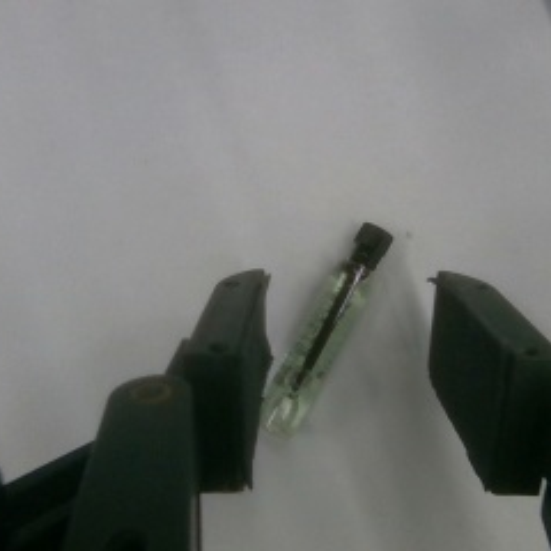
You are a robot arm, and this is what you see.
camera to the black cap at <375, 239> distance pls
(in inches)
4.6
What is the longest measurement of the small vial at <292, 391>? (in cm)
5.3
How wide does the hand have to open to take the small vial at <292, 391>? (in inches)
0.4
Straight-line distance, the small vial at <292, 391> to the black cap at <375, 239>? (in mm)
40
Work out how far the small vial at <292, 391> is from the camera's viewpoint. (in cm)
11.7
